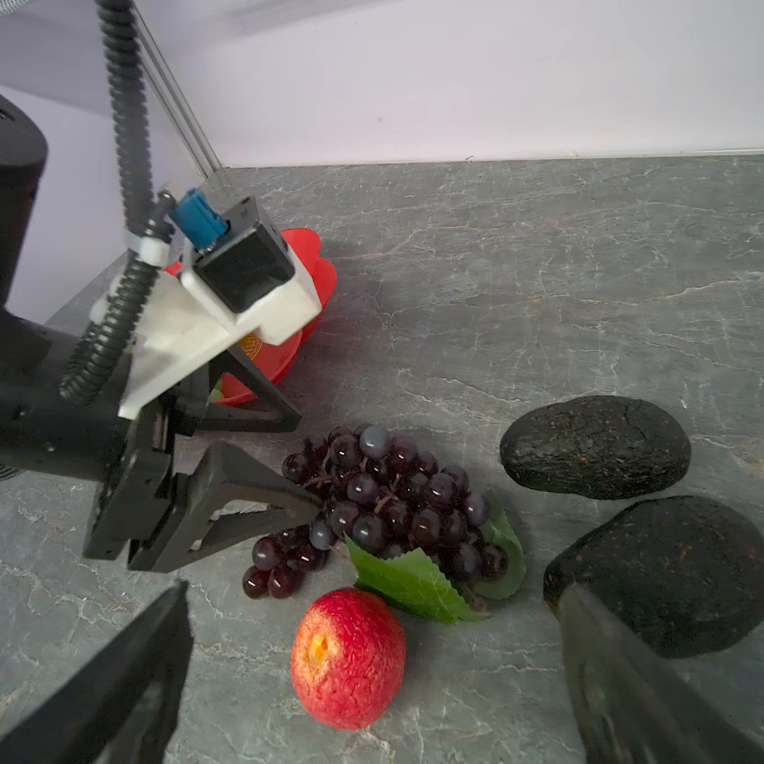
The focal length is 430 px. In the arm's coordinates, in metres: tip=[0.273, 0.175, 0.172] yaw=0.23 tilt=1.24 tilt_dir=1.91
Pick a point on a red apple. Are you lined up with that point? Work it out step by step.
Red apple: pixel (347, 662)
Going straight down, the gripper lands at: (471, 710)
Offset right in the image ≈ -0.045 m
Offset up in the image ≈ 0.013 m
Image right, in the arm's axes = (cos(yaw), sin(yaw)) = (cos(0.23), sin(0.23)) = (0.974, 0.228)
Image up, in the arm's axes = (-sin(yaw), cos(yaw)) = (-0.228, 0.974)
Move = offset right × image right + offset up × image up = -0.045 × (0.974, 0.228) + 0.013 × (-0.228, 0.974) = (-0.047, 0.002) m
Goal = tip + move = (0.273, 0.175) + (-0.047, 0.002) = (0.226, 0.177) m
Length of the move = √((-0.047)² + 0.002²) = 0.047 m
Lined up (within 0.02 m)? 0.047 ≥ 0.02, so no
